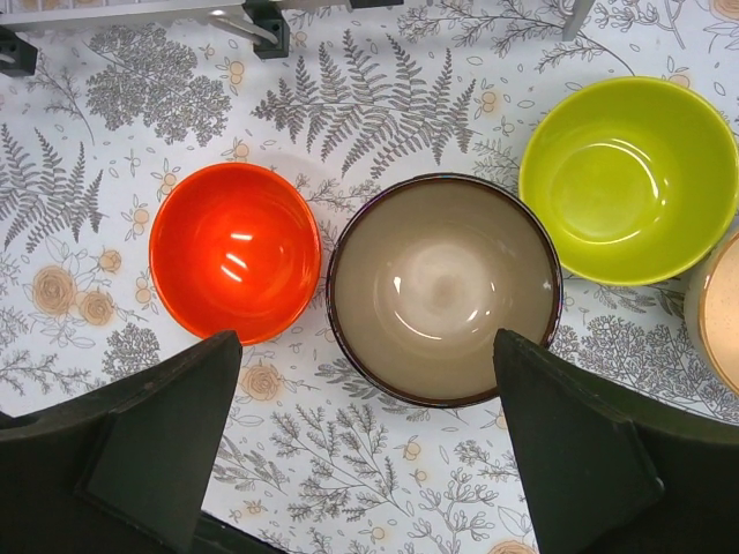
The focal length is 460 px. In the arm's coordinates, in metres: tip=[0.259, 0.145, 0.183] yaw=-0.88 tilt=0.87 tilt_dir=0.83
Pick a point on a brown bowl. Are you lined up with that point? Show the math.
Brown bowl: at (442, 262)
Going straight down, the gripper lands at: (401, 313)
Error right in the picture ≈ 0.023 m
Error up in the picture ≈ 0.030 m
Picture right, in the arm's axes = (cos(yaw), sin(yaw)) = (cos(-0.88), sin(-0.88)) = (0.637, -0.771)
Picture up, in the arm's axes = (-sin(yaw), cos(yaw)) = (0.771, 0.637)
Move = error right × picture right + error up × picture up = 0.023 × (0.637, -0.771) + 0.030 × (0.771, 0.637) = (0.038, 0.001) m
Target = tip + move = (0.259, 0.145) + (0.038, 0.001) = (0.297, 0.146) m
Distance to move = √(0.038² + 0.001²) = 0.038 m
Lined up (within 0.02 m)? 0.038 ≥ 0.02, so no
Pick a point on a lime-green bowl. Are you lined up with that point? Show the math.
Lime-green bowl: at (629, 179)
Going straight down, the gripper lands at: (401, 313)
Error right in the picture ≈ 0.138 m
Error up in the picture ≈ 0.083 m
Picture right, in the arm's axes = (cos(yaw), sin(yaw)) = (cos(-0.88), sin(-0.88)) = (0.637, -0.771)
Picture up, in the arm's axes = (-sin(yaw), cos(yaw)) = (0.771, 0.637)
Move = error right × picture right + error up × picture up = 0.138 × (0.637, -0.771) + 0.083 × (0.771, 0.637) = (0.152, -0.054) m
Target = tip + move = (0.259, 0.145) + (0.152, -0.054) = (0.411, 0.091) m
Distance to move = √(0.152² + (-0.054)²) = 0.161 m
Lined up (within 0.02 m)? 0.161 ≥ 0.02, so no
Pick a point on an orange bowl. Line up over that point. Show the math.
Orange bowl: at (234, 242)
Going straight down, the gripper lands at: (401, 313)
Error right in the picture ≈ -0.113 m
Error up in the picture ≈ 0.043 m
Picture right, in the arm's axes = (cos(yaw), sin(yaw)) = (cos(-0.88), sin(-0.88)) = (0.637, -0.771)
Picture up, in the arm's axes = (-sin(yaw), cos(yaw)) = (0.771, 0.637)
Move = error right × picture right + error up × picture up = -0.113 × (0.637, -0.771) + 0.043 × (0.771, 0.637) = (-0.039, 0.115) m
Target = tip + move = (0.259, 0.145) + (-0.039, 0.115) = (0.220, 0.260) m
Distance to move = √((-0.039)² + 0.115²) = 0.121 m
Lined up already (within 0.02 m)? 0.121 ≥ 0.02, so no
